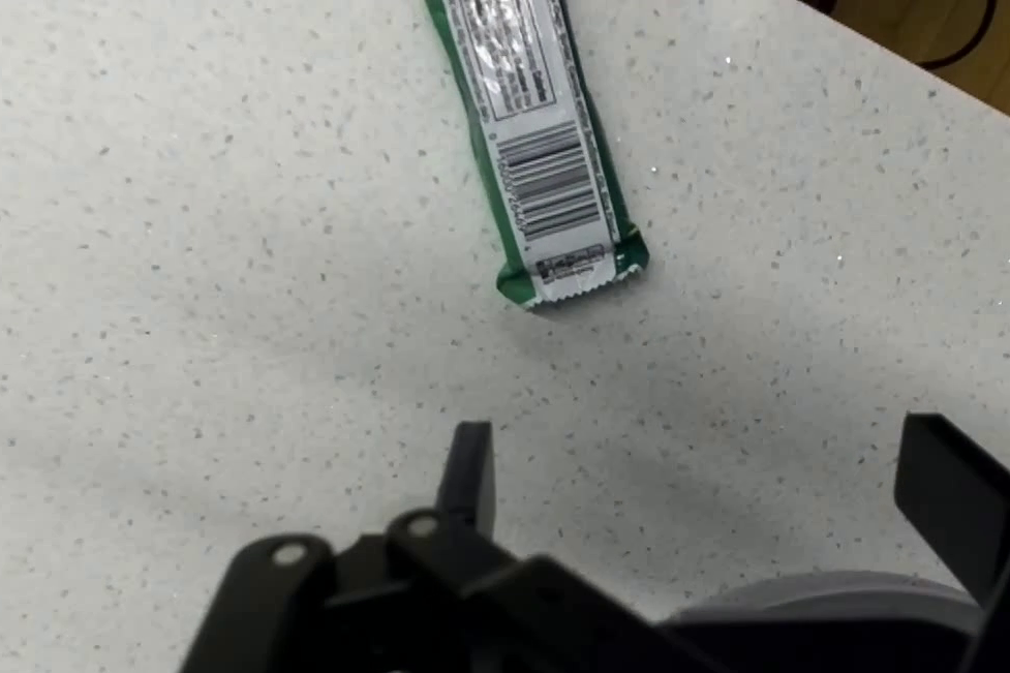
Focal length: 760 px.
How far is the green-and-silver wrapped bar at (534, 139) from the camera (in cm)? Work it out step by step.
True span ≈ 3.9 cm
Edges: (474, 155), (598, 124)
Apparent span = sqrt((598 - 474)^2 + (155 - 124)^2) = 128 px
Distance = focal length * true span / apparent span = 760 * 3.9 / 128 = 23.2 cm
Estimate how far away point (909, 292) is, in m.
0.278
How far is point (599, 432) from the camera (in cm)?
28.6
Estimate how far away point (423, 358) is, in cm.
27.2
